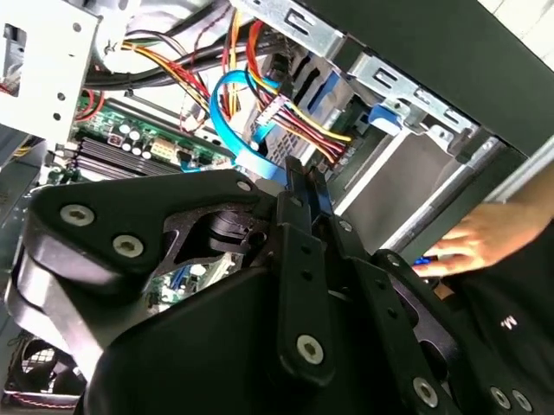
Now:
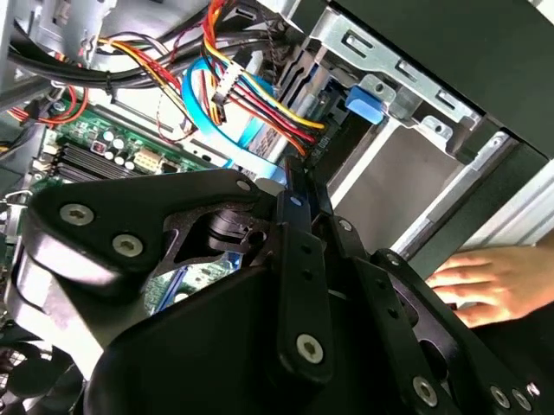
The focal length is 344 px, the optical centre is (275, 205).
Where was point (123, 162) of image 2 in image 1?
[140, 152]
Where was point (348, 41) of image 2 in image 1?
[378, 76]
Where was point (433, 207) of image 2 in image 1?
[435, 197]
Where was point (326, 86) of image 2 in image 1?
[349, 101]
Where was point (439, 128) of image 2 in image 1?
[443, 134]
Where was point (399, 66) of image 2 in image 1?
[417, 92]
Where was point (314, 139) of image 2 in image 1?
[342, 149]
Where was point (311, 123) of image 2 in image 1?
[339, 136]
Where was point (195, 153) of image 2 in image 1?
[205, 138]
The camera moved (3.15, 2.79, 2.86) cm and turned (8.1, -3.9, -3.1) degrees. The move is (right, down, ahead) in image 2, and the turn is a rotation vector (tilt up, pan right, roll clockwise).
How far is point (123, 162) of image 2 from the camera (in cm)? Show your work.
Match in image 1: (140, 152)
Lens distortion: small
Without the rotation = (140, 152) rotated by (-8.1, 3.9, 3.1) degrees = (170, 195)
Shift in x = 170 - 123 = 47 px
Pixels from centre = 170 - 275 = -105 px
Depth = (focal length * move right - pixels from centre * move ahead) / shift = (344 * 3.15 - (-105) * 2.86) / 47 = (1083.6 - (-300.3)) / 47 = 1383.9 / 47 = 29.4 cm
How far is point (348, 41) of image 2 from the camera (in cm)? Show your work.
Match in image 1: (378, 76)
Lens distortion: small
Without the rotation = (378, 76) rotated by (-8.1, 3.9, 3.1) degrees = (405, 133)
Shift in y = 133 - 41 = 92 px
Pixels from centre = 133 - 205 = -72 px
Depth = (focal length * move down - pixels from centre * move ahead) / shift = (344 * 2.79 - (-72) * 2.86) / 92 = (959.76 - (-205.92)) / 92 = 1165.68 / 92 = 12.7 cm
